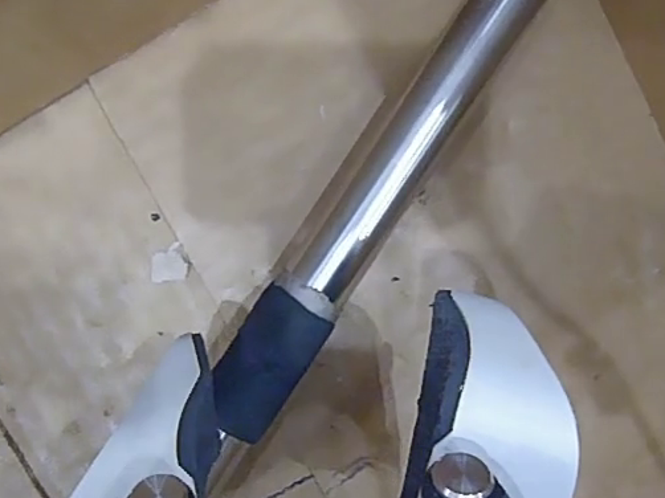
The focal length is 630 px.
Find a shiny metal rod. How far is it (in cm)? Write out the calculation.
Position in the image: (360, 205)
Opposite edges: (394, 103), (448, 141)
Apparent span = √((448 − 394)² + (141 − 103)²) = 66 px
Actual span ≈ 1.5 cm
Depth = focal length × actual span ÷ apparent span = 630 × 1.5 ÷ 66 = 14.3 cm
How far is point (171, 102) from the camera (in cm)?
14.4
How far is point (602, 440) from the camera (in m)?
0.159
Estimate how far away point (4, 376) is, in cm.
15.0
